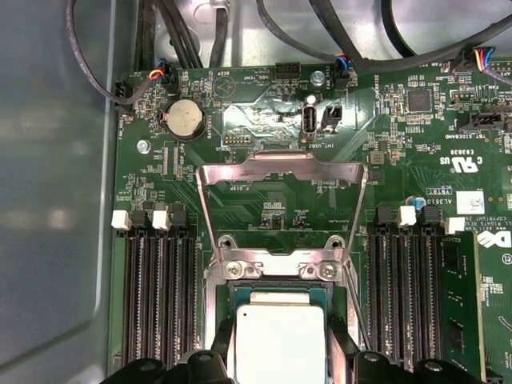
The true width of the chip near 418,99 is 11 millimeters.
